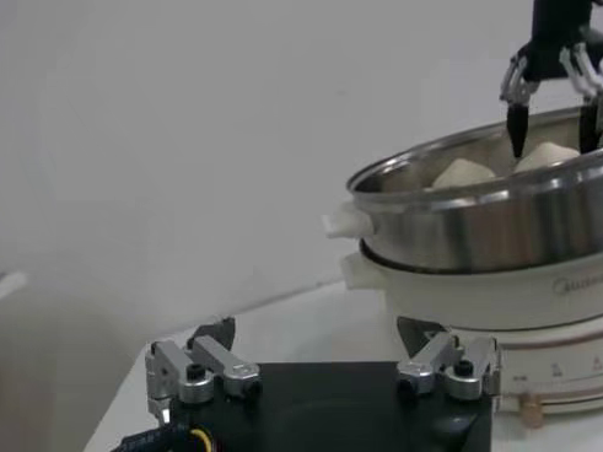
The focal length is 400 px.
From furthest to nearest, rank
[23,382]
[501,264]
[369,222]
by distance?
[23,382] > [369,222] > [501,264]

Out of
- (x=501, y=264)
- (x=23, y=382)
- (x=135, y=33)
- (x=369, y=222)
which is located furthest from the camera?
(x=23, y=382)

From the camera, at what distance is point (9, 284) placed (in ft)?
1.83

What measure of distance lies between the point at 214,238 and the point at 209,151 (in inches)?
6.10

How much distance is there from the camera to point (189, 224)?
717 mm

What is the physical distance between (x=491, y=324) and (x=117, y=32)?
663 millimetres

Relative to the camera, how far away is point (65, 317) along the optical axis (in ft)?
2.42

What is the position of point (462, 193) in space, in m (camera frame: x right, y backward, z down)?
(0.119, -0.300, -0.024)

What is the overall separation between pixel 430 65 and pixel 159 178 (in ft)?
1.64

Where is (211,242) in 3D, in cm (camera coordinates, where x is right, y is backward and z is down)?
(-16.2, -72.8, 3.0)

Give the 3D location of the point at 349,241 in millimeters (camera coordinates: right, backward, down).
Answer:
(88, -750, 28)

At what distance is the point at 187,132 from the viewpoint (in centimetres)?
67.8

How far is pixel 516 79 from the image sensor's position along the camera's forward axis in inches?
17.55

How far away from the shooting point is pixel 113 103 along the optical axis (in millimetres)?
657

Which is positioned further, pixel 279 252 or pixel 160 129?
pixel 279 252

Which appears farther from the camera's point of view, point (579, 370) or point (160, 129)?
point (160, 129)

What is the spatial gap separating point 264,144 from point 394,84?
24.3cm

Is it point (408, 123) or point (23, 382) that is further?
point (23, 382)

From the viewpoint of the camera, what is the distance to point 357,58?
26.43 inches

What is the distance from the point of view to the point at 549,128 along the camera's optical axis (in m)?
0.49

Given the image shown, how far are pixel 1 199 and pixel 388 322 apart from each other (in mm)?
669

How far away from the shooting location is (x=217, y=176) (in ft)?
2.30

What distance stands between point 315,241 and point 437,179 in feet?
0.99
